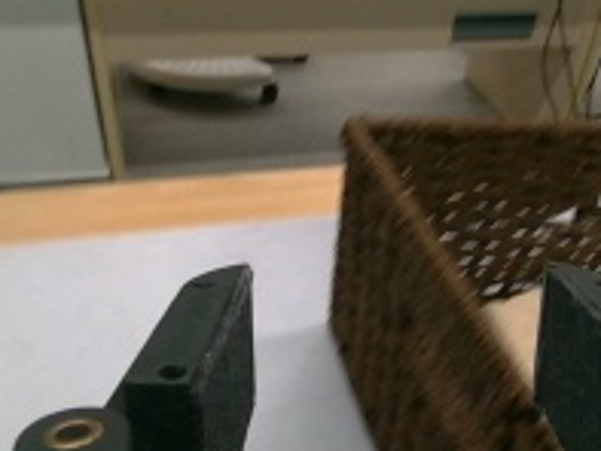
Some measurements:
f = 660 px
**Where in the image can you see the basket? Not visible? Then just say "none".**
(416,370)

**distance from camera to the spot at pixel (269,202)? Answer in a sentence.**
The depth is 49.1 cm.

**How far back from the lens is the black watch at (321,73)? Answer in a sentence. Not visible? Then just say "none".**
none

**Where along the depth axis is the spot at pixel (35,53), counting from the camera? Tell me briefly.**
Close to 136.7 cm.

